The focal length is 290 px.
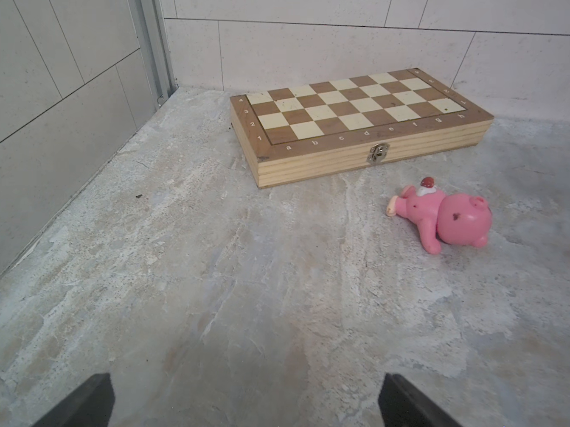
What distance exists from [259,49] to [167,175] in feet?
0.766

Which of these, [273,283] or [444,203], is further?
[444,203]

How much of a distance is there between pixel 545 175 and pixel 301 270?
259 mm

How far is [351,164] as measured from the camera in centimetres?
28.7

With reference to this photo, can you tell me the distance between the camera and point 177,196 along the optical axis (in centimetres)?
25.4

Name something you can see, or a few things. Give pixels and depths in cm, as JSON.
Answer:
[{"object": "smooth pink plastic pig", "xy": [443, 214], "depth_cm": 22.2}, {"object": "wooden chessboard box", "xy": [359, 131], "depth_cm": 28.2}]

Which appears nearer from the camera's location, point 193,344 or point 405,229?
point 193,344

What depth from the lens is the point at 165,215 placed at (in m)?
0.238

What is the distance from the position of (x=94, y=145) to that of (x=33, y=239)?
127 mm

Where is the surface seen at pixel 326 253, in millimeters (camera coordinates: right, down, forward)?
(30, 30, 222)

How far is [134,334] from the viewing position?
16.8cm

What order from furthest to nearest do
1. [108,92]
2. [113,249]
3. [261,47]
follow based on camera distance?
1. [261,47]
2. [108,92]
3. [113,249]

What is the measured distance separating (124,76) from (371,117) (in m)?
0.324

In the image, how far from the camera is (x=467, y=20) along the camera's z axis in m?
0.357

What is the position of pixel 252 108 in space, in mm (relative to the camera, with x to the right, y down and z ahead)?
(-37, -104, 305)

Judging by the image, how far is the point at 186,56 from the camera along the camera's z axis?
0.422 meters

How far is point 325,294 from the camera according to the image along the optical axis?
19.8 centimetres

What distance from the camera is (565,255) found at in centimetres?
23.9
